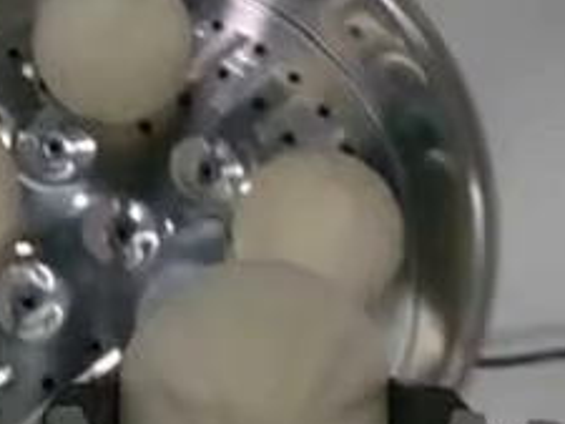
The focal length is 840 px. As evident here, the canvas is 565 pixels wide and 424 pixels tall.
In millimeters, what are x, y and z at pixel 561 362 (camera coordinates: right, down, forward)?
(181, 98, 561)

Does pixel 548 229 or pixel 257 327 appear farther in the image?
pixel 548 229

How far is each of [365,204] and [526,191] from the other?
0.941 feet

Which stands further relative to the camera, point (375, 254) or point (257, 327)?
point (375, 254)

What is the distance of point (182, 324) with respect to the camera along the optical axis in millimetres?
236

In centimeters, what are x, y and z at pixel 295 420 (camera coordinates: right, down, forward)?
(0.3, 5.7, 23.0)

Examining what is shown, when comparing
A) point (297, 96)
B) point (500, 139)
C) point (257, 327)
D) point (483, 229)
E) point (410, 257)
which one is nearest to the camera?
point (257, 327)

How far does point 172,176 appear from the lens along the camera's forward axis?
38.9 centimetres

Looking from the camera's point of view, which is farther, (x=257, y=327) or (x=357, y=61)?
(x=357, y=61)

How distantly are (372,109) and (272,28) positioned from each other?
0.215ft

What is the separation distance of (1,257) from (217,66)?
140 millimetres

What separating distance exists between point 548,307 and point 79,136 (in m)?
0.349

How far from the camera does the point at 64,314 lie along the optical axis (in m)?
0.358

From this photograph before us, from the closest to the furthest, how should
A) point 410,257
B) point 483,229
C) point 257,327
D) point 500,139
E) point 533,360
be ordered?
point 257,327 < point 483,229 < point 410,257 < point 533,360 < point 500,139

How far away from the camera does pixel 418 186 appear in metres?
0.377

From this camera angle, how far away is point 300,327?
23.7 cm

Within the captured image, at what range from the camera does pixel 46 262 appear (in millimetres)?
363

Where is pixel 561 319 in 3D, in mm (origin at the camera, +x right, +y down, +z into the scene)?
(185, 72, 575)

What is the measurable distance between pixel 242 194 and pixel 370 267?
0.217 feet

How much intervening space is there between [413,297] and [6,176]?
181 millimetres

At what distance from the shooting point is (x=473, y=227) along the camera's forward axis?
33.8cm

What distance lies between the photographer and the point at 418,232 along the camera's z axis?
0.374 metres

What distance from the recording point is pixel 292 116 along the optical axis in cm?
41.2
